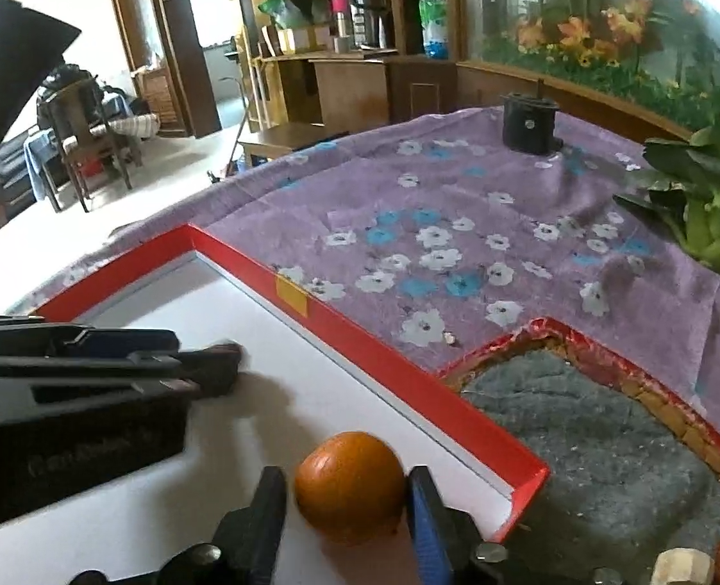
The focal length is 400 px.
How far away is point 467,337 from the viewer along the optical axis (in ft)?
0.63

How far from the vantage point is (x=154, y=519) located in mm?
113

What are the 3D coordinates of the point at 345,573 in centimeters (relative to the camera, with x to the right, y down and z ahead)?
(-0.4, 8.7, 10.1)

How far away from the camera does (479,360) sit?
6.70 inches

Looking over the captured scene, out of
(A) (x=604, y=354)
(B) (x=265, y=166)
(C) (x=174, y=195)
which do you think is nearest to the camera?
(A) (x=604, y=354)

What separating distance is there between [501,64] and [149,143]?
3.58 metres

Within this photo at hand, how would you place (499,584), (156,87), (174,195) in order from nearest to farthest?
(499,584) < (174,195) < (156,87)

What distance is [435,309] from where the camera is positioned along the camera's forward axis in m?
0.21

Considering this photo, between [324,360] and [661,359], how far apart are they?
0.602 feet

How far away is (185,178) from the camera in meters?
2.46

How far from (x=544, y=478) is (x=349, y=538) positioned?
6.0 centimetres

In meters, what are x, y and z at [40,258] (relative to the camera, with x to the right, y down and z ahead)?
(-2.055, -0.359, 1.969)

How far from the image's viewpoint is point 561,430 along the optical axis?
14.0 centimetres

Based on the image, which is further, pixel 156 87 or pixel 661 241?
pixel 156 87

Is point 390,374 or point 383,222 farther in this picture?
point 383,222

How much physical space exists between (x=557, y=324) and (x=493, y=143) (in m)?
0.30

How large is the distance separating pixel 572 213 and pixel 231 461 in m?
0.30

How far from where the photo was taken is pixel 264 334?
0.19m

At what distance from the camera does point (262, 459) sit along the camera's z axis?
13.6 centimetres

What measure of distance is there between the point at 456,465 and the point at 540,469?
0.123 ft

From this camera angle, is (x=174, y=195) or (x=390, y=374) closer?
(x=390, y=374)

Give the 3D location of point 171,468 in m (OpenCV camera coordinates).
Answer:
(-0.074, 0.066, 0.130)

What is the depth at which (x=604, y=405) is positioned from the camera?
0.14 metres
